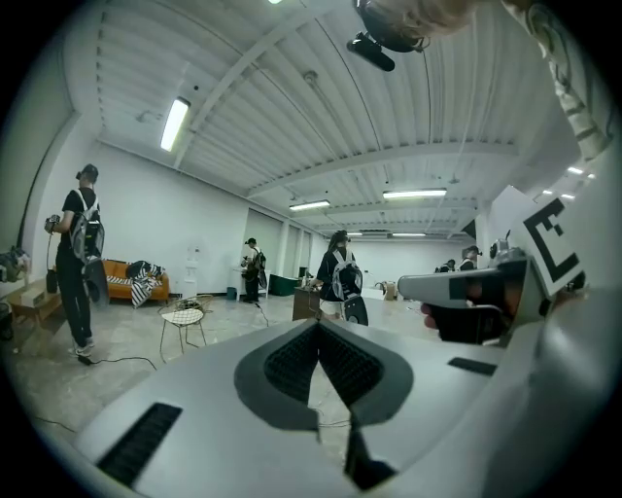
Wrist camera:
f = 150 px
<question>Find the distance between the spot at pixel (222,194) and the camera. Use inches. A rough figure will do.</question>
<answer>127</answer>
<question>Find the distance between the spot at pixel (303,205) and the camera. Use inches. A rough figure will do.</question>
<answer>142</answer>
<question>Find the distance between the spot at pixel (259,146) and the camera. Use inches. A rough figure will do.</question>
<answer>80</answer>
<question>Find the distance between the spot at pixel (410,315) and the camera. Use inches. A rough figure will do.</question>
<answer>128</answer>
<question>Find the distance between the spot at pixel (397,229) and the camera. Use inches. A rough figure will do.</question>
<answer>188</answer>
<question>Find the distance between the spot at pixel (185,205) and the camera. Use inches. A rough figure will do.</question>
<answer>99</answer>
